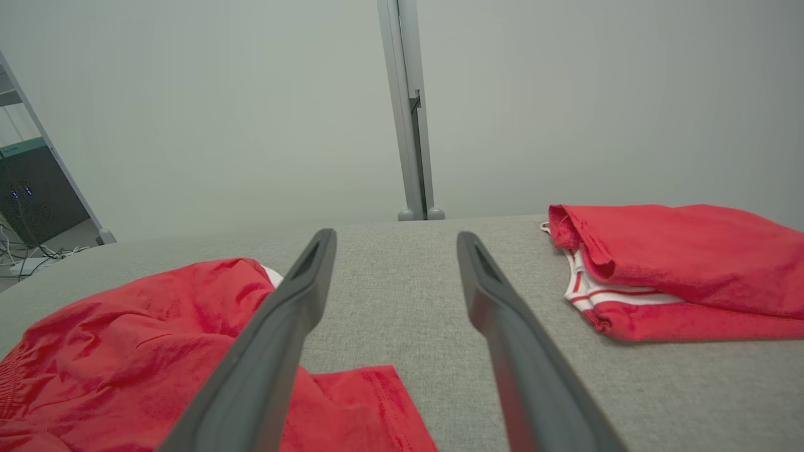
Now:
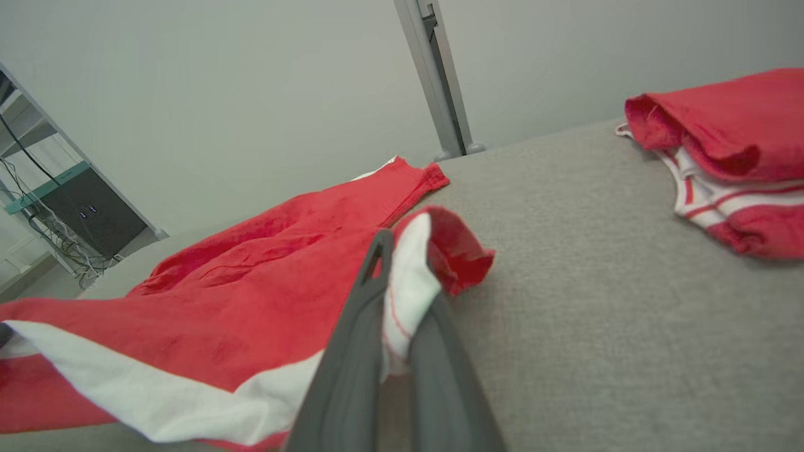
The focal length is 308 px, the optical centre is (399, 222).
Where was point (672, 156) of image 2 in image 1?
[573, 254]
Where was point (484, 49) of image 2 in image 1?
[455, 135]
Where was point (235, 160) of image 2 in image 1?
[208, 177]
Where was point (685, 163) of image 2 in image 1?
[579, 262]
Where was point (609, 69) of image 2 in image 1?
[550, 171]
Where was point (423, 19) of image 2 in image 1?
[410, 99]
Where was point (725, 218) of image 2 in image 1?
[592, 306]
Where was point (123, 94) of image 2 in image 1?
[111, 92]
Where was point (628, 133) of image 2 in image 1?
[548, 230]
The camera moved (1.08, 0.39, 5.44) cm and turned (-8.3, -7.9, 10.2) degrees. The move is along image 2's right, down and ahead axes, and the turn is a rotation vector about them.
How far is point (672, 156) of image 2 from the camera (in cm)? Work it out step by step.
In image 1: (573, 254)
Lens distortion: too large to triangulate
Depth by eye ≈ 21.4 cm
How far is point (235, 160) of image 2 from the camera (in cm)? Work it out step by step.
In image 1: (208, 177)
Lens distortion: small
Corrected for the turn = (208, 177) rotated by (8.3, 7.9, -10.2) degrees = (250, 165)
Shift in x = 250 - 235 = 15 px
Pixels from centre = 250 - 399 = -149 px
Depth = (focal length * move right - pixels from centre * move ahead) / shift = (308 * 1.08 - (-149) * 5.44) / 15 = (332.64 - (-810.56)) / 15 = 1143.2 / 15 = 76.2 cm
